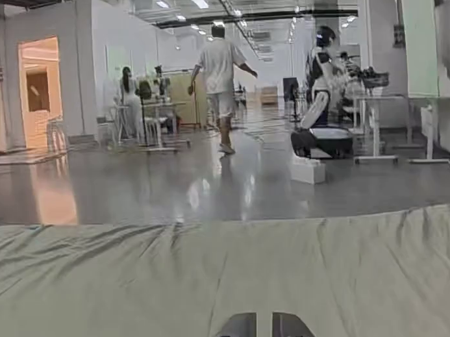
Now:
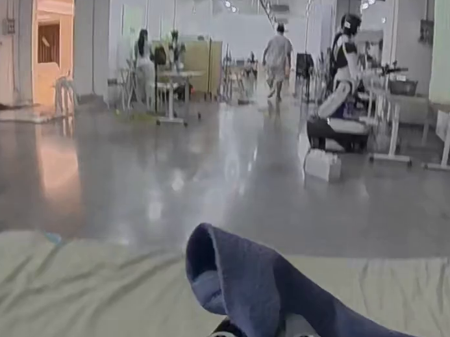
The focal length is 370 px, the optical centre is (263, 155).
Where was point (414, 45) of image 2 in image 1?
[390, 51]
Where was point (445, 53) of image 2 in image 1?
[416, 50]
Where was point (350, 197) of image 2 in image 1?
[338, 196]
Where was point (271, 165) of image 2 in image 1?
[259, 176]
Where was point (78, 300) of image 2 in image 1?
[50, 263]
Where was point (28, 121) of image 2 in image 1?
[22, 163]
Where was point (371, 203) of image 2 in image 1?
[357, 199]
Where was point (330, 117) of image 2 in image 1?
[313, 127]
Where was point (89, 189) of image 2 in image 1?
[86, 216]
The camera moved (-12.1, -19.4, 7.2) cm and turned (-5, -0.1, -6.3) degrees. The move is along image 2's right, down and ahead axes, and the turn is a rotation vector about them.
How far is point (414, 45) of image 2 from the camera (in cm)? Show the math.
Same point in image 1: (390, 51)
Lens distortion: too large to triangulate
Depth ≈ 541.6 cm
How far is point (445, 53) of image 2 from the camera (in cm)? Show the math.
Same point in image 1: (416, 50)
Lens distortion: too large to triangulate
Depth ≈ 386.0 cm
